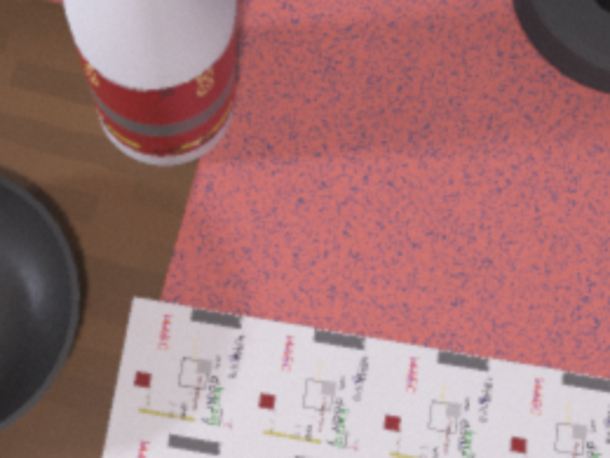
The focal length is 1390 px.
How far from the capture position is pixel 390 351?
59.9 centimetres

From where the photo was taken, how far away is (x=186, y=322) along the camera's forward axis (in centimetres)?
59.7

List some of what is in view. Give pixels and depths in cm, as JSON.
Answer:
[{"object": "bottle", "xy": [153, 27], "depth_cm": 46.8}]

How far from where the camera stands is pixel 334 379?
595 mm

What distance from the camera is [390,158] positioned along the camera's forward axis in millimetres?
618

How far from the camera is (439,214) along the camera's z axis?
61.4cm

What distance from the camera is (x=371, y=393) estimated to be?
0.59 meters

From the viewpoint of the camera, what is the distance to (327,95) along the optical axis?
623 mm
